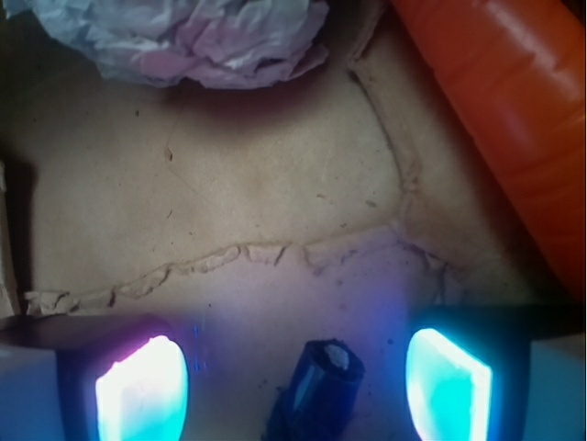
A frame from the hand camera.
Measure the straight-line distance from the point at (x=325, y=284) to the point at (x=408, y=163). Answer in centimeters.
Somewhere around 3.2 cm.
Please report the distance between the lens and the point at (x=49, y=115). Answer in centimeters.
It's about 8.6 cm away.
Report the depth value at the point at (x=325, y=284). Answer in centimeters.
Roughly 6.9 cm.
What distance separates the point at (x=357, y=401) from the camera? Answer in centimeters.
6.5 cm.
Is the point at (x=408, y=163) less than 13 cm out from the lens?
Yes.
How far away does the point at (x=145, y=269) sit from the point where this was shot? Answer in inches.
3.0 in from the camera.
